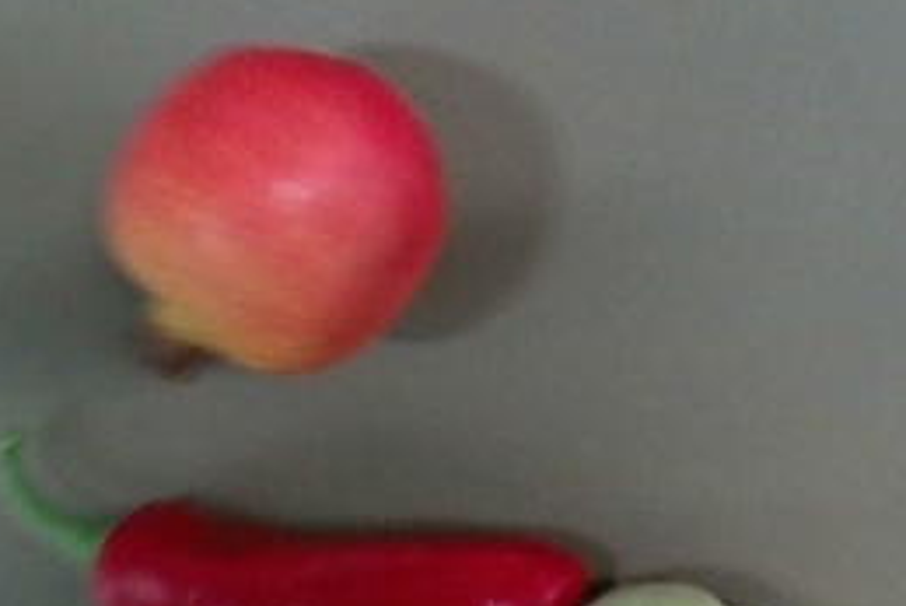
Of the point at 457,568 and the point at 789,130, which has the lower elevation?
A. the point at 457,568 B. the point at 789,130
B

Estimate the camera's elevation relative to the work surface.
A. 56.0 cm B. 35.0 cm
B

